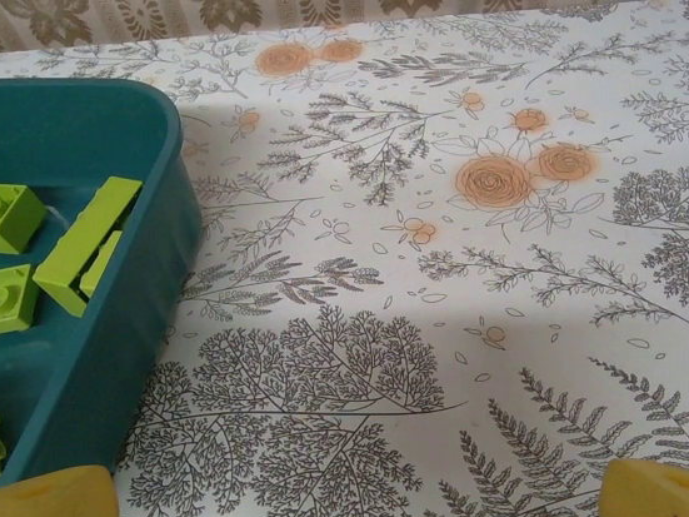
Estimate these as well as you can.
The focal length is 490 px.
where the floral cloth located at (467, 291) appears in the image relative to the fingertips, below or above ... above
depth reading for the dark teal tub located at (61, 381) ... 14.3 cm
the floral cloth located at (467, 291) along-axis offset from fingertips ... 13.7 cm
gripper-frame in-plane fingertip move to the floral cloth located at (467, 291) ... right: 5.3 cm, then down: 2.0 cm
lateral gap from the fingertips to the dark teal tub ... left: 8.7 cm
